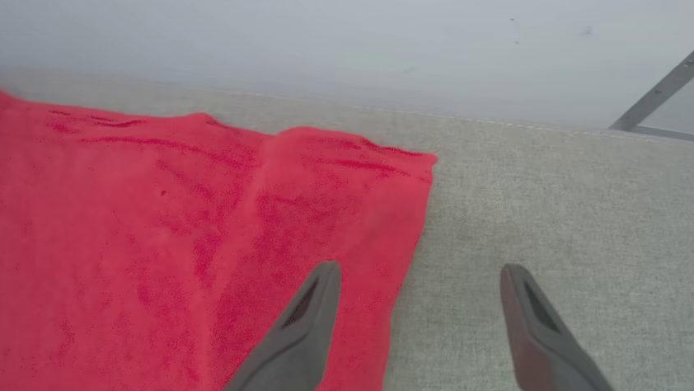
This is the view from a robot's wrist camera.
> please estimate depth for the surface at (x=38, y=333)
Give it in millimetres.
210
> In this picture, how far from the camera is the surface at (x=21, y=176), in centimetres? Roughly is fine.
25
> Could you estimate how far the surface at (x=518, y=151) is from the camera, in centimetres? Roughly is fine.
26
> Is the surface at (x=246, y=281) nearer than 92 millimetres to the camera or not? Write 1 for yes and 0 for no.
0
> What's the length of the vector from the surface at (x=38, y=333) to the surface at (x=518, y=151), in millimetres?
279
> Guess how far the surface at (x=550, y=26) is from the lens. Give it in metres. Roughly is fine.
0.31
